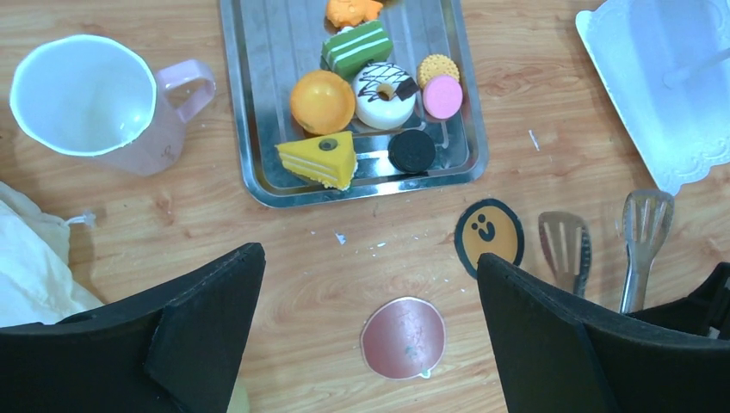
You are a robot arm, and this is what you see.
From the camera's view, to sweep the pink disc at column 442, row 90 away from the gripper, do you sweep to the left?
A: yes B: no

B

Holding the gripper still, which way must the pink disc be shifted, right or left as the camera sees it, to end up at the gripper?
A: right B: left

B

